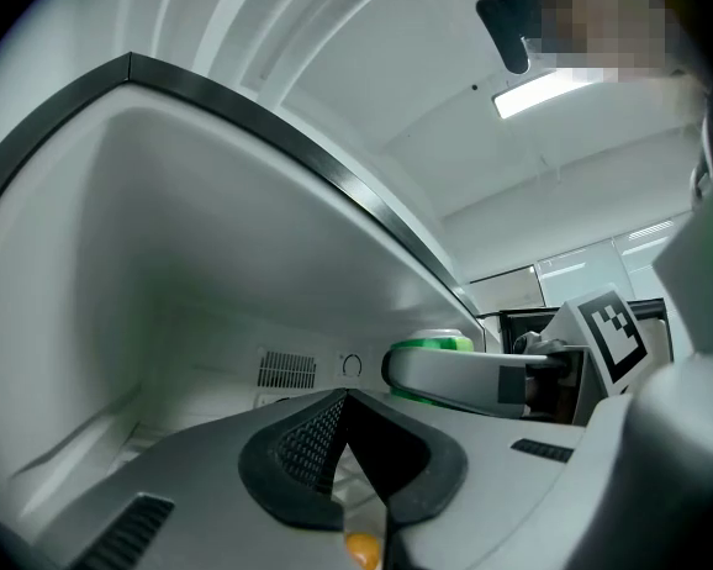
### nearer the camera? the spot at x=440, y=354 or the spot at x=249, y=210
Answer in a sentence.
Between the spot at x=440, y=354 and the spot at x=249, y=210, the one closer to the camera is the spot at x=249, y=210.

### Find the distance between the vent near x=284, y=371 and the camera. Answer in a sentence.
In this image, the depth of the vent near x=284, y=371 is roughly 22.8 cm.

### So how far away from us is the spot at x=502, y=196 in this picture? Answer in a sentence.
Measured from the camera, the spot at x=502, y=196 is 211.5 cm away.

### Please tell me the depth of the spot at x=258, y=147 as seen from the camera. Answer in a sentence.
Seen from the camera, the spot at x=258, y=147 lies at a depth of 4.7 cm.

